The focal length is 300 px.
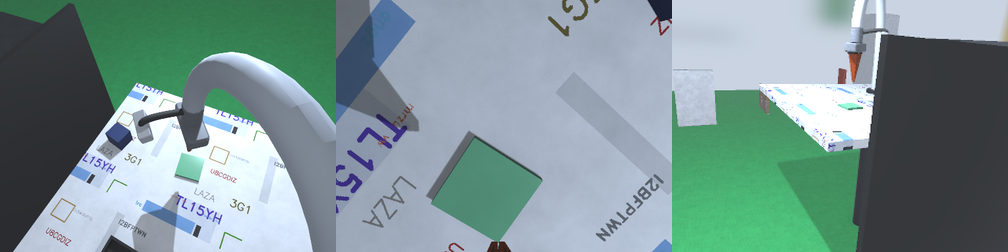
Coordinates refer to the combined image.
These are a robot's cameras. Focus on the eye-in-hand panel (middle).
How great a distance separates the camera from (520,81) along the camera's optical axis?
258mm

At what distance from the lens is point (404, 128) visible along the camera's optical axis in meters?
0.259

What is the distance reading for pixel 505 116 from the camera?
262 millimetres

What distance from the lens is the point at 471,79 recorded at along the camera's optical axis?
0.255 m

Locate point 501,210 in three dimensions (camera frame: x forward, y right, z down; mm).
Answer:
(268, -3, 77)

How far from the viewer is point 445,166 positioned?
0.267 metres

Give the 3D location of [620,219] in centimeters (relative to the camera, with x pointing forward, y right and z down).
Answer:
(28.6, 11.2, 8.9)

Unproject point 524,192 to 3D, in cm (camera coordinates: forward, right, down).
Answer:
(26.6, 1.8, 5.9)

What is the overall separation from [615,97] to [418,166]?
0.609 ft

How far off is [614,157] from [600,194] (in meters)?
0.038

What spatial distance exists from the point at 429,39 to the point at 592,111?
0.153 metres

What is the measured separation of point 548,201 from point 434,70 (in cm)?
15.7

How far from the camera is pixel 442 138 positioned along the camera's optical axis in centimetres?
26.3

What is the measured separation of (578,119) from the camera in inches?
10.49

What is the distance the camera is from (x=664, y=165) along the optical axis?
0.279m

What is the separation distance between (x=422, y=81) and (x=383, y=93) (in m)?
0.034

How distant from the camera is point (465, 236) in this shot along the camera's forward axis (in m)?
0.281
